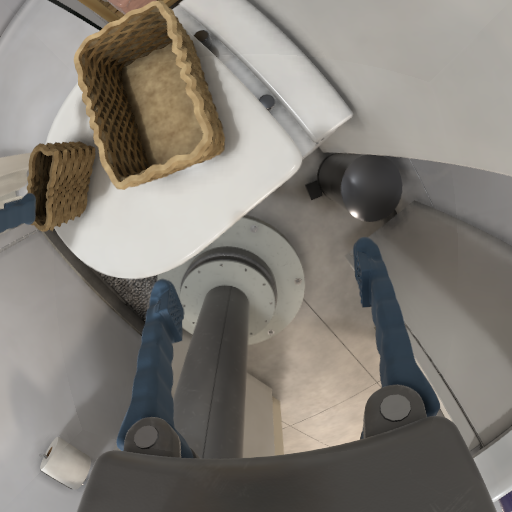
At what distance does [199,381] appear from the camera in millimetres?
442

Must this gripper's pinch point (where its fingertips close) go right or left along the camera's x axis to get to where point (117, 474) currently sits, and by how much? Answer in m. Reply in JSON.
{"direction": "left", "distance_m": 0.041}

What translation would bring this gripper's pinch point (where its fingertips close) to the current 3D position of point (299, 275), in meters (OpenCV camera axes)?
(0.145, 0.052, 0.705)

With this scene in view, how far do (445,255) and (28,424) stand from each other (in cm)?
106.4

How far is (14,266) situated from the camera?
0.612 m

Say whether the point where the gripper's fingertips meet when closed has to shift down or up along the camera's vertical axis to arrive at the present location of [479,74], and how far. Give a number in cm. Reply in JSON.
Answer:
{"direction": "up", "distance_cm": 14.1}

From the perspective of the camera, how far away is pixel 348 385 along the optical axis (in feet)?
3.915

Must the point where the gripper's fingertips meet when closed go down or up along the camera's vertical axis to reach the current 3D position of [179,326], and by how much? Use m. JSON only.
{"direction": "down", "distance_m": 0.029}

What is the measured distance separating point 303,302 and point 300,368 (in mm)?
383

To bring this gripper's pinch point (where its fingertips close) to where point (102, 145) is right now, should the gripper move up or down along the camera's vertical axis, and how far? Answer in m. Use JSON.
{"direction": "up", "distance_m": 0.135}

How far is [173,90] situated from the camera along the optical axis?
0.295 metres

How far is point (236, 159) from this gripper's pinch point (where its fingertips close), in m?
0.224

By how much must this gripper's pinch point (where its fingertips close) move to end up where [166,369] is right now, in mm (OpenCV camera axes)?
(-49, 39, -65)

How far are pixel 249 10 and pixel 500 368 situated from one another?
24.17 inches

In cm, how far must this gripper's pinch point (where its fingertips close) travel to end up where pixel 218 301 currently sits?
55.2

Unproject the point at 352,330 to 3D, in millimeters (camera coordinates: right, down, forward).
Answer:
(422, 326, 1039)

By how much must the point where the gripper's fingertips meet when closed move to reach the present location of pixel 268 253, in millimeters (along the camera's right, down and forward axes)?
(36, -24, 674)

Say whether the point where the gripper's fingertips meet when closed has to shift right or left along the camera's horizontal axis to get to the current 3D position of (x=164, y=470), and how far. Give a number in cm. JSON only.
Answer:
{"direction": "left", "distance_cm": 2.8}

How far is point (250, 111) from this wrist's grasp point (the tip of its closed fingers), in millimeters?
253

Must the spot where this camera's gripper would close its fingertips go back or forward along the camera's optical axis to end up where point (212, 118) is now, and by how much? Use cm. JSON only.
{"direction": "forward", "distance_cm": 7.0}
